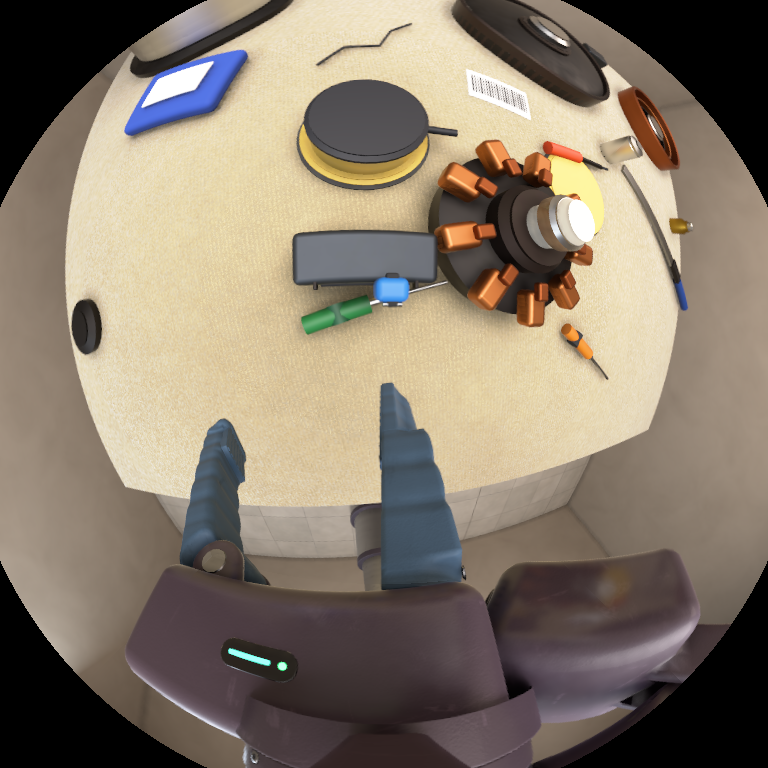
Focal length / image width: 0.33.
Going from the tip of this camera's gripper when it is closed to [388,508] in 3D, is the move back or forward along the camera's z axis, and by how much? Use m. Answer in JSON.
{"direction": "back", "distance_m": 0.119}

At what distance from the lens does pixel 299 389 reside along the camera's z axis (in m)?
0.363

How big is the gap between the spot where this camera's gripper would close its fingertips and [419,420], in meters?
0.230

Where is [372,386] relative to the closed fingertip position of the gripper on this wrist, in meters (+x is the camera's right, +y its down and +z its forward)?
(-0.017, -0.013, 0.185)

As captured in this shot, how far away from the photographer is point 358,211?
28.4 cm

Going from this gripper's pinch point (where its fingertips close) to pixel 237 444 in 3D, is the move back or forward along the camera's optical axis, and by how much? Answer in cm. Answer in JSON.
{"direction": "back", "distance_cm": 2.1}

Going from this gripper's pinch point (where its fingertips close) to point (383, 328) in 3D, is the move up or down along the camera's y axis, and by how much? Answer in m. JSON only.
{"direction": "up", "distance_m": 0.093}

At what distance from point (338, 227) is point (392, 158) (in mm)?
116

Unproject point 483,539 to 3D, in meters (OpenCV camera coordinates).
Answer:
(0.853, 1.333, 1.789)

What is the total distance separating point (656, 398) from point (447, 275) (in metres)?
0.979

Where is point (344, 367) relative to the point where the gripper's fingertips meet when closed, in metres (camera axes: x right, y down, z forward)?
(-0.056, -0.040, 0.168)

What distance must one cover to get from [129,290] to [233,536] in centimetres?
45.2

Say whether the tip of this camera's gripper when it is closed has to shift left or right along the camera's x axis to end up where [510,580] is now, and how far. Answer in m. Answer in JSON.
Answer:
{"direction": "right", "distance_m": 0.036}

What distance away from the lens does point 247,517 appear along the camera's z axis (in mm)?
1409

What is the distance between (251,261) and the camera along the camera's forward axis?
0.939 ft

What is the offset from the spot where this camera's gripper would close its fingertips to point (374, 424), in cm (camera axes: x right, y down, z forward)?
(-1.5, 4.8, 20.9)

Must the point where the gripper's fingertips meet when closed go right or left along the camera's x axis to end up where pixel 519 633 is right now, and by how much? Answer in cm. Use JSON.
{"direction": "right", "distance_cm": 3.1}

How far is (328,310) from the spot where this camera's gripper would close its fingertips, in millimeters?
173

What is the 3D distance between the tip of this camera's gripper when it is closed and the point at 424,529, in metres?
0.132

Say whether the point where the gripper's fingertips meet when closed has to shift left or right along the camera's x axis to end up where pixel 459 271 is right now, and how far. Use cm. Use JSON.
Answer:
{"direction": "right", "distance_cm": 9.5}
